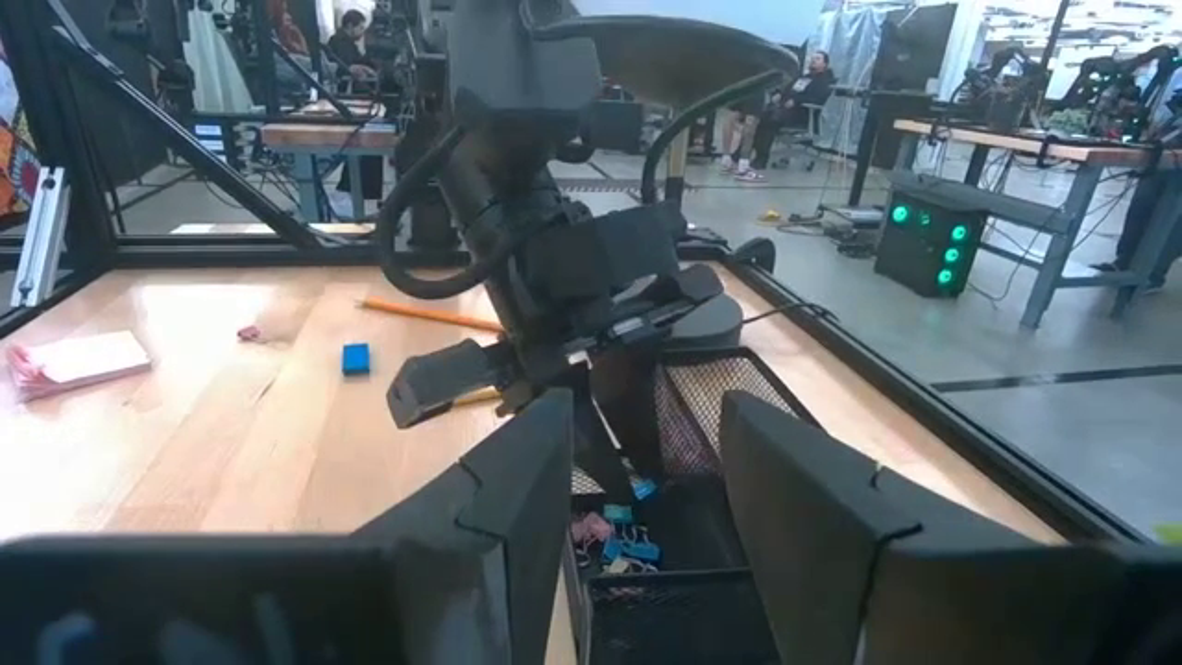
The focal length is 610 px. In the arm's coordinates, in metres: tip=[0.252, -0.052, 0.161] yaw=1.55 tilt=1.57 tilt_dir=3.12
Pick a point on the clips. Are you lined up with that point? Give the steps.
Clips: pixel (610, 536)
Going straight down, the gripper lands: below the image
Error right in the image ≈ 0.010 m
Error up in the image ≈ 0.163 m
Image right, in the arm's axes = (cos(yaw), sin(yaw)) = (cos(1.55), sin(1.55)) = (0.021, 1.000)
Image up, in the arm's axes = (-sin(yaw), cos(yaw)) = (-1.000, 0.021)
Move = error right × image right + error up × image up = 0.010 × (0.021, 1.000) + 0.163 × (-1.000, 0.021) = (-0.163, 0.013) m
New position = tip + move = (0.252, -0.052) + (-0.163, 0.013) = (0.089, -0.039) m
Distance to move = √((-0.163)² + 0.013²) = 0.164 m
Lined up (within 0.02 m)? 0.164 ≥ 0.02, so no
